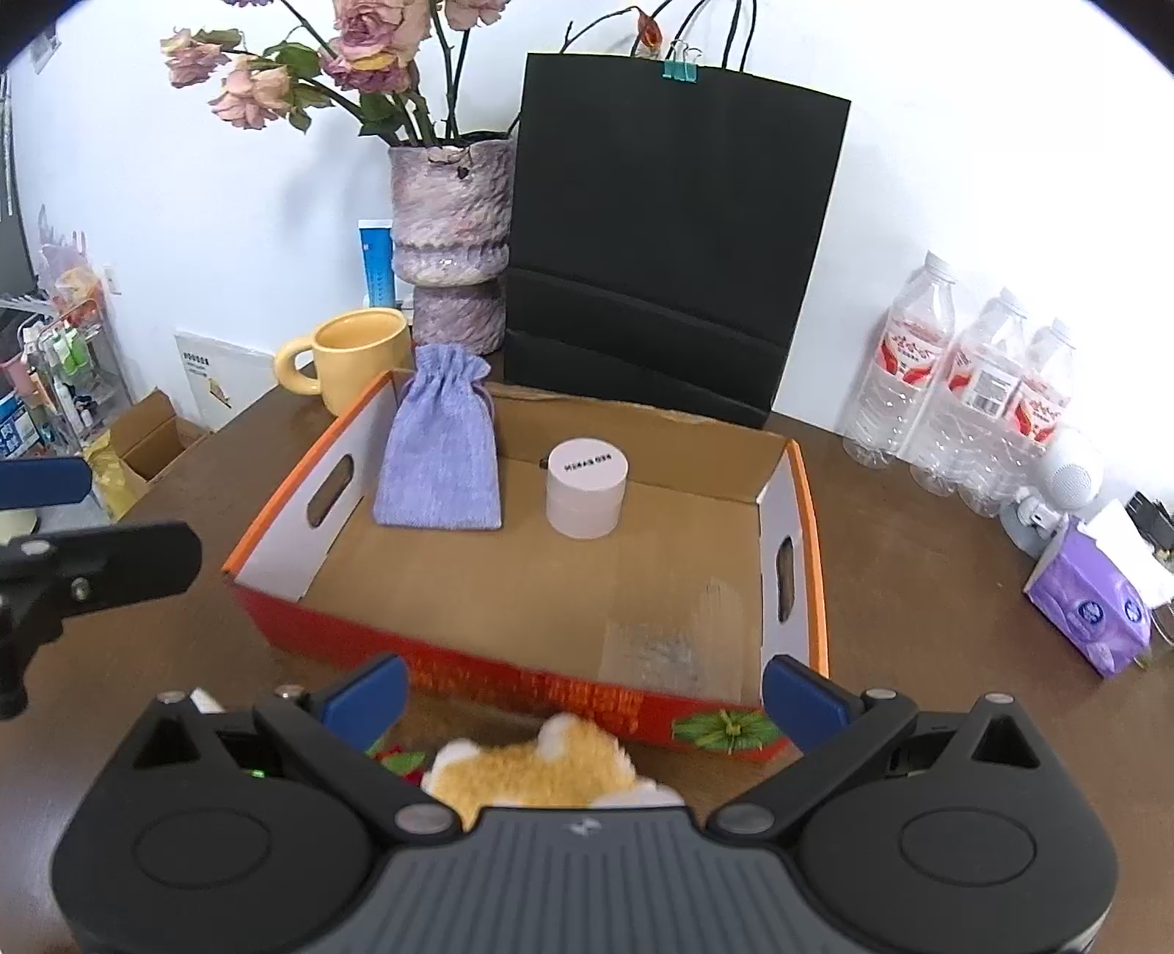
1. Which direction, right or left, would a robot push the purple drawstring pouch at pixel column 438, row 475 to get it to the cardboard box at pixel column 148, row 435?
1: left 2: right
1
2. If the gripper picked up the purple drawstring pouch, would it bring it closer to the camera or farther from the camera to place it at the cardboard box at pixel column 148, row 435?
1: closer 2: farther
2
